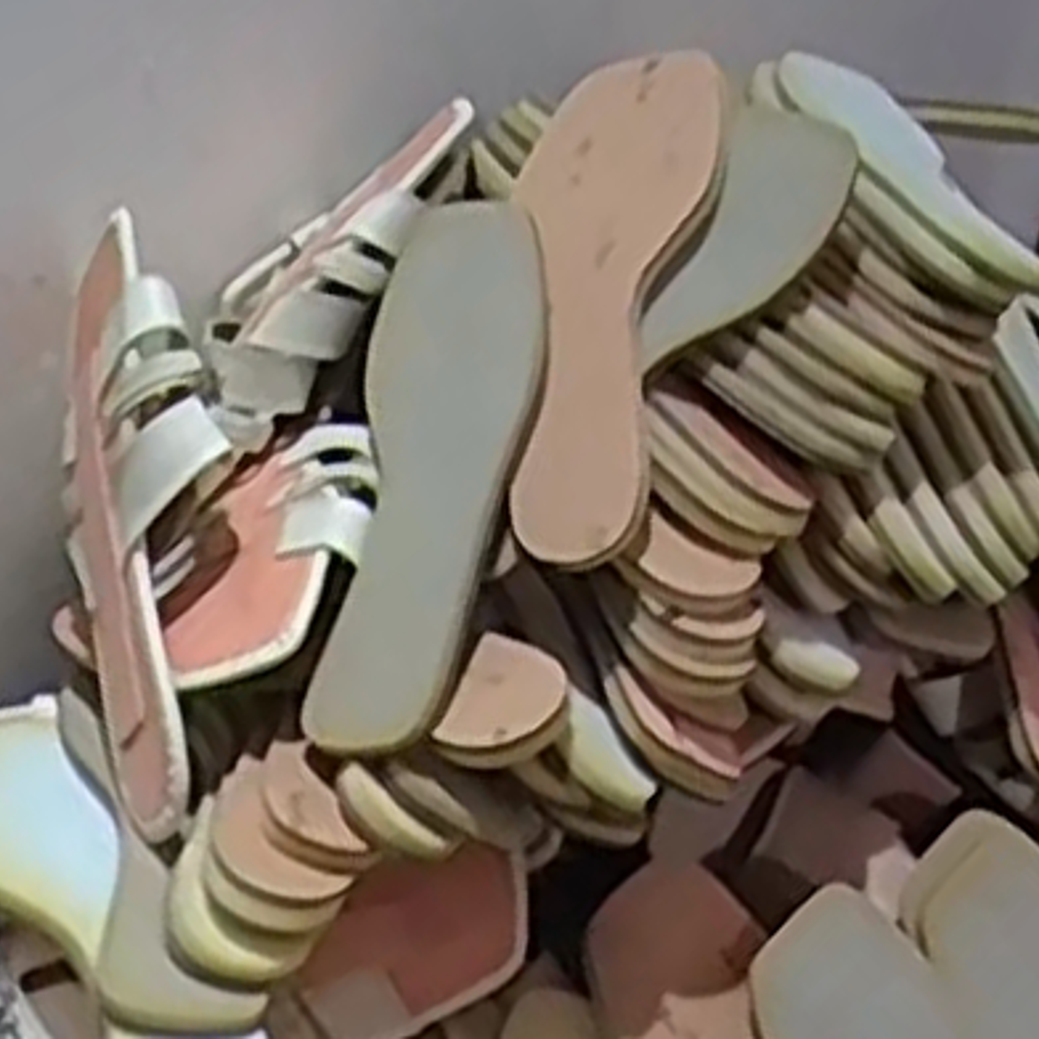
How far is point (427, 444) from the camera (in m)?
0.69
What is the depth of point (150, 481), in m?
0.67
